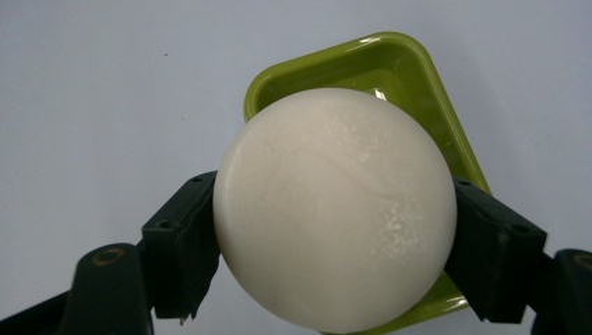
**Question:** Does the round white soap at (335, 210) appear deeper in the image than the green dish at (391, 66)? (Y/N)
**Answer:** N

**Question:** If I'm looking through this camera, how far away is the point at (455, 159)? Use centimetres.
**Answer:** 13.6 centimeters

**Question:** For this image, determine the depth of the point at (303, 231). Use centimetres.
**Answer:** 7.0 centimeters

**Question:** Estimate the distance that separates the round white soap at (335, 210) and the green dish at (391, 66). Use centimetres.
**Answer:** 11.5 centimeters

**Question:** If you measured straight from the point at (450, 231) to the point at (303, 231) with a ruler, what would you get? Use centimetres.
**Answer:** 3.7 centimeters

**Question:** what depth is the point at (196, 169) at
Use centimetres.
**Answer:** 17.7 centimeters

**Question:** Based on this photo, what's the distance between the point at (60, 71) and the point at (455, 159)? Use centimetres.
**Answer:** 24.2 centimeters

**Question:** I'd like to know which is nearer the camera: the point at (60, 71) or the point at (450, 231).
**Answer:** the point at (450, 231)

